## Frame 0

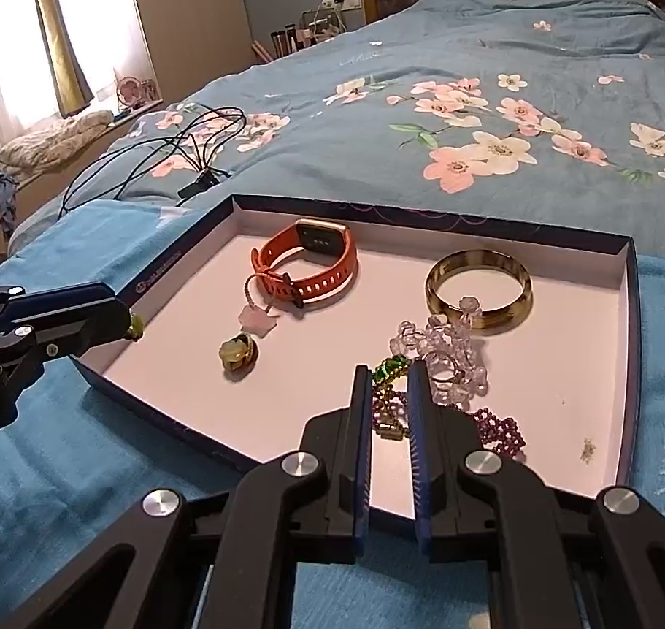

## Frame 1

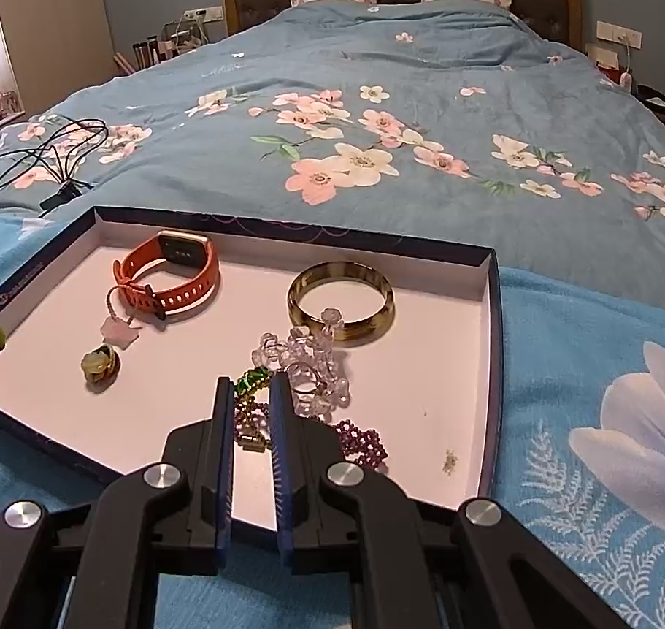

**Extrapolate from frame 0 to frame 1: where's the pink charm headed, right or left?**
Left

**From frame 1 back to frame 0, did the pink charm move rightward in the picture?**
Yes

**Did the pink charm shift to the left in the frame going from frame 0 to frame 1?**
Yes

